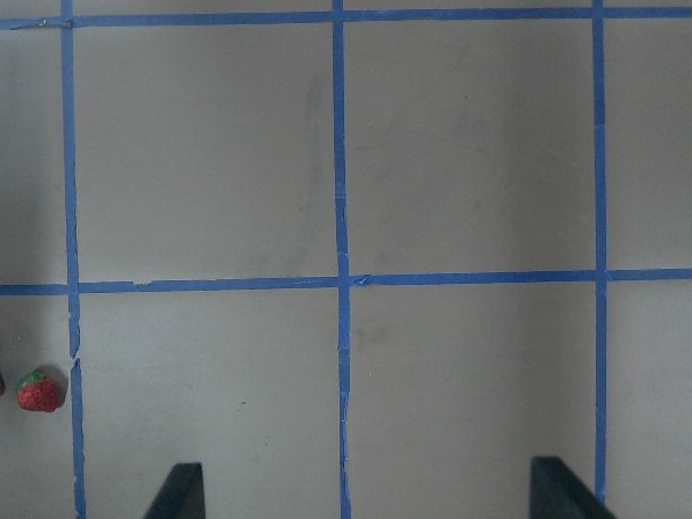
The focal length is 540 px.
Still short of the small red strawberry at pixel (36,388) after the jaws advance 0.53 m straight ahead?
=> No.
What lateral offset separates the small red strawberry at pixel (36,388) from the gripper's fingertips?
=> 0.263 m left.
